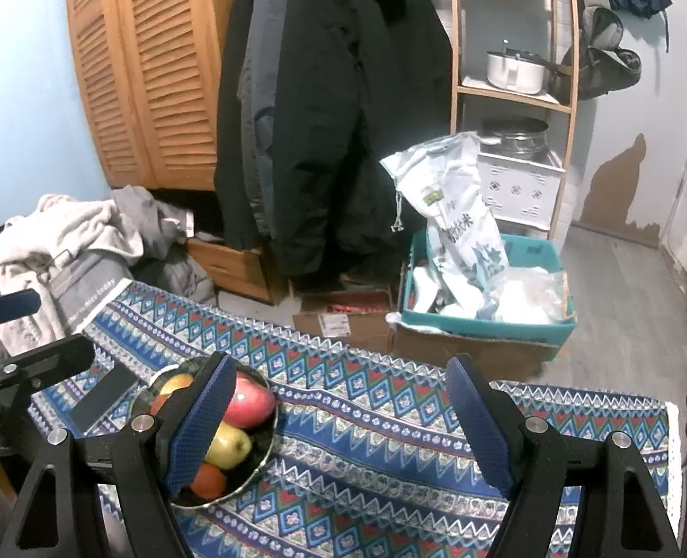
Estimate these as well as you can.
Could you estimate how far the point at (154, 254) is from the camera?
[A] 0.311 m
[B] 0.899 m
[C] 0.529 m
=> B
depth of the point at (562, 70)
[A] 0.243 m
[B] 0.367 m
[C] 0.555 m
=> C
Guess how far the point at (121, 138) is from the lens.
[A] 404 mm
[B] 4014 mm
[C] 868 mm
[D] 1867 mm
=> C
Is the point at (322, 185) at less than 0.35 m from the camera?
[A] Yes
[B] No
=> B
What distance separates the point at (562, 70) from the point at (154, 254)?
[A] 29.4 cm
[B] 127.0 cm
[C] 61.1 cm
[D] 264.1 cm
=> B
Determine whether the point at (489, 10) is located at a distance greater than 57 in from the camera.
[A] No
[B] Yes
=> A
